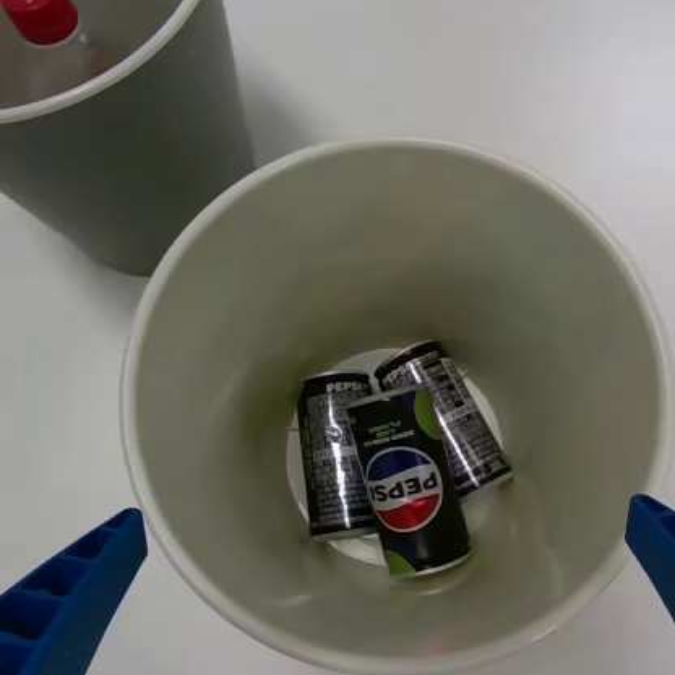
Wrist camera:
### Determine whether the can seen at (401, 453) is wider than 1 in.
Yes.

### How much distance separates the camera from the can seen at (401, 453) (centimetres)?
Close to 37.3 cm.

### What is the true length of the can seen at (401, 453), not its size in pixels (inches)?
Maybe 4.2 in.

